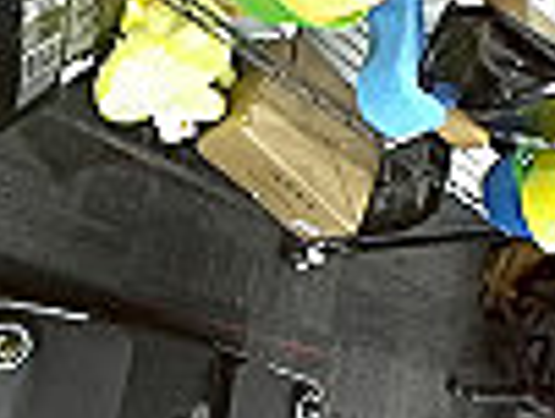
### Could you estimate how far the dark grey carpet floor located at (129, 250) is from the camera?
39.5 inches

### Could you estimate how far the brown cardboard box located at (288, 151) is from the camera?
33.8 inches

### Could you estimate how far the spot at pixel (151, 404) is from the camera?
29.0 inches

### Could you estimate how far the spot at pixel (13, 316) is from the camera?
23.9 inches

### Could you estimate how far the spot at pixel (85, 354) is from the camera?
25.8 inches

